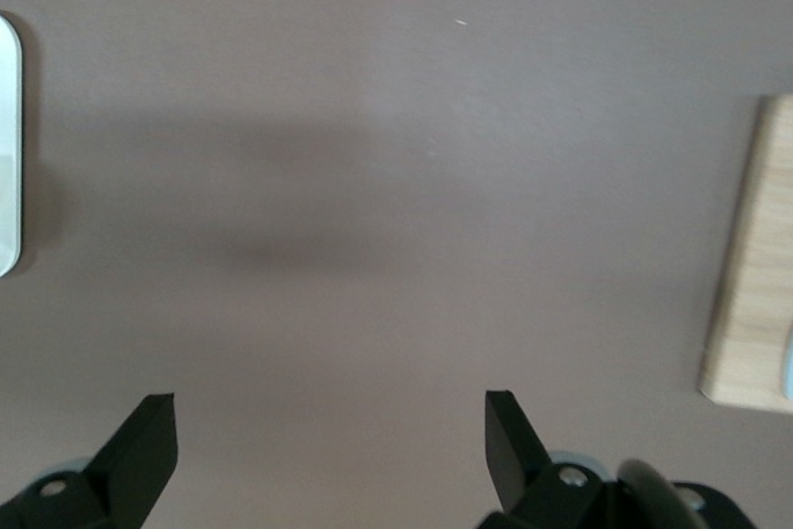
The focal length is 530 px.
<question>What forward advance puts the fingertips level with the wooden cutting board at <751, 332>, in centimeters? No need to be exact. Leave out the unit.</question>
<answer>23</answer>
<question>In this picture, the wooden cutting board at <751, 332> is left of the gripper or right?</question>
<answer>right</answer>
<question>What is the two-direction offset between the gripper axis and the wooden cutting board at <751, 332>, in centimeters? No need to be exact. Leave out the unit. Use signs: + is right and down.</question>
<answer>(31, 6)</answer>
